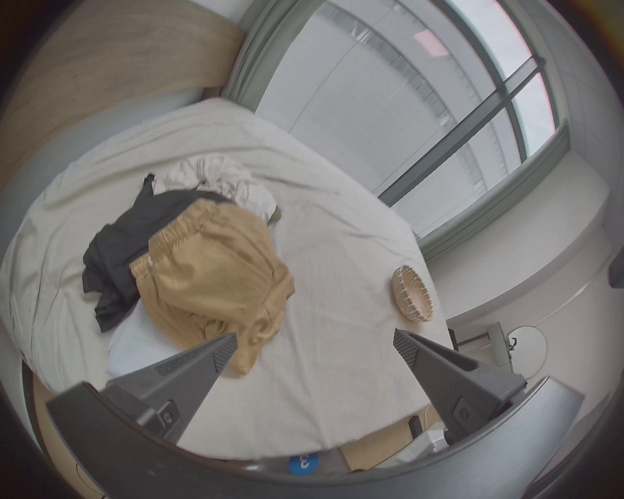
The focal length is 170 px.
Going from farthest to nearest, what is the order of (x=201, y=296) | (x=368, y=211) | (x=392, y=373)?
(x=368, y=211) → (x=392, y=373) → (x=201, y=296)

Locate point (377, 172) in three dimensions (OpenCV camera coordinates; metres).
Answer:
(0.584, -0.679, 1.351)

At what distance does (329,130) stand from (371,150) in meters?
0.380

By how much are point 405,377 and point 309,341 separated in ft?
1.332

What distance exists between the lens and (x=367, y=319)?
493 mm

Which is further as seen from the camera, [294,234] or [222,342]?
[294,234]

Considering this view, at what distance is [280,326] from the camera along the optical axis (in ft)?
1.093

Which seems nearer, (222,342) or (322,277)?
(222,342)

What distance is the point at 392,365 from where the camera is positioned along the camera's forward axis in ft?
1.449

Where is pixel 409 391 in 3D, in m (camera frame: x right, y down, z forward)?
(0.339, 0.490, 0.412)

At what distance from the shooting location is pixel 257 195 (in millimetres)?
454

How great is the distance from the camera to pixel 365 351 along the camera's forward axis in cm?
42.1

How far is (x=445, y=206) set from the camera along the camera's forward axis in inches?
55.35

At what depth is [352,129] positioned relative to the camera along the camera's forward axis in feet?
3.556

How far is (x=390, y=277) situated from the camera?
2.359ft

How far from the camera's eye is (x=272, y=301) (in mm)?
277

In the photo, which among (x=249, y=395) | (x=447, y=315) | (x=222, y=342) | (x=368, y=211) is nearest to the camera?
(x=222, y=342)

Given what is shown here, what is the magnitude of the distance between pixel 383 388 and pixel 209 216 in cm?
58.9

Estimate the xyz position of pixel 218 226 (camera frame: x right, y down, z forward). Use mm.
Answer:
(-116, -29, 193)

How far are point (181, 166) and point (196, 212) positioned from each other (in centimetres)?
26.9

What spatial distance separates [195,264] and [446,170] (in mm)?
1796

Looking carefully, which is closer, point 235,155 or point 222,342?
point 222,342

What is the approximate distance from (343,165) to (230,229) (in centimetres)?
135.5
